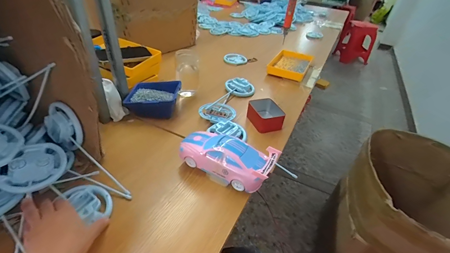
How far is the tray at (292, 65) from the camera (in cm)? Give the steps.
Opposite edges: (271, 60), (307, 69)
Physical span ≈ 15.4 cm
Span in the image = √((307 − 271)² + (69 − 60)²) = 37 px
Focal length ≈ 240 px
Depth = focal length × physical span ÷ span in the image = 240 × 15.4 ÷ 37 = 99.9 cm
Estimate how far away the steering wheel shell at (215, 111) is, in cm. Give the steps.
Opposite edges: (198, 112), (236, 112)
Physical span ≈ 10.9 cm
Span in the image = 236 − 198 = 38 px
Depth = focal length × physical span ÷ span in the image = 240 × 10.9 ÷ 38 = 68.8 cm
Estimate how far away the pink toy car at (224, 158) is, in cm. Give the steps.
Opposite edges: (179, 146), (271, 171)
Physical span ≈ 19.7 cm
Span in the image = √((271 − 179)² + (171 − 146)²) = 95 px
Depth = focal length × physical span ÷ span in the image = 240 × 19.7 ÷ 95 = 49.8 cm
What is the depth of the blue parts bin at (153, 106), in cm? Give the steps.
Opposite edges: (123, 100), (176, 100)
Physical span ≈ 15.5 cm
Span in the image = 176 − 123 = 53 px
Depth = focal length × physical span ÷ span in the image = 240 × 15.5 ÷ 53 = 70.2 cm
